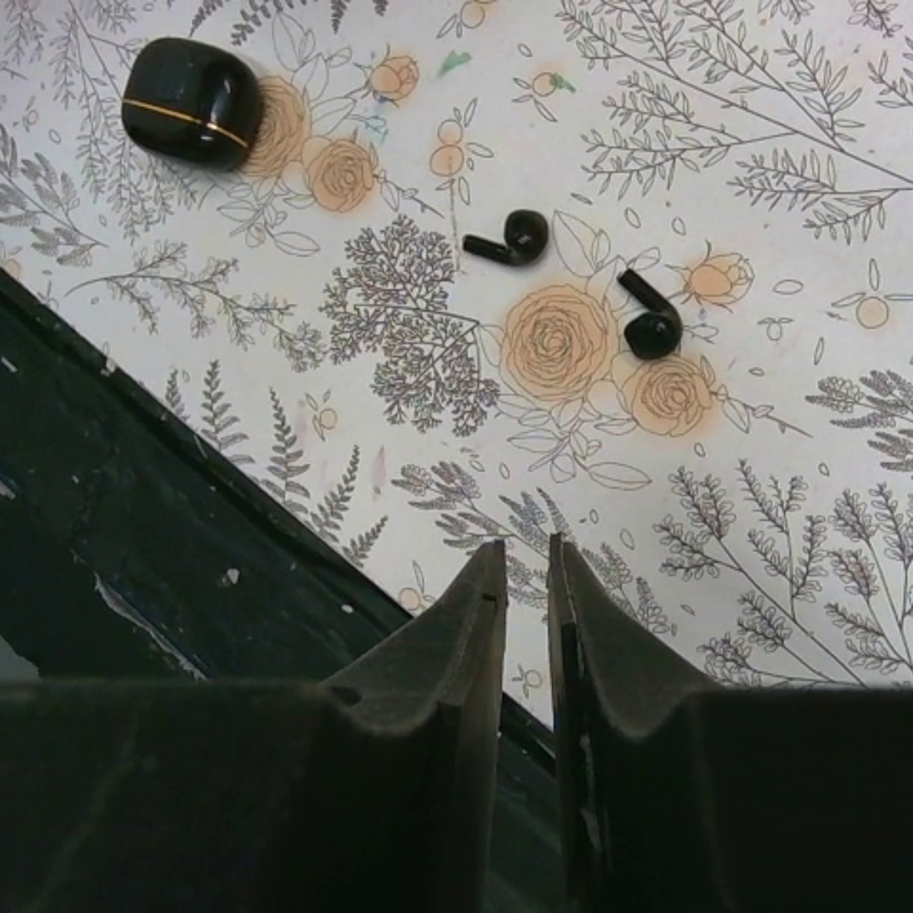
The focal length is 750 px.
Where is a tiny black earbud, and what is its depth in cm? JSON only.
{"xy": [653, 333], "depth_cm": 23.2}
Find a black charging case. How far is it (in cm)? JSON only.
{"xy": [193, 99], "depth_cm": 26.8}
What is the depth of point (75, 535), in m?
0.32
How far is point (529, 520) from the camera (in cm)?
25.3
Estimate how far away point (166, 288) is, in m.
0.30
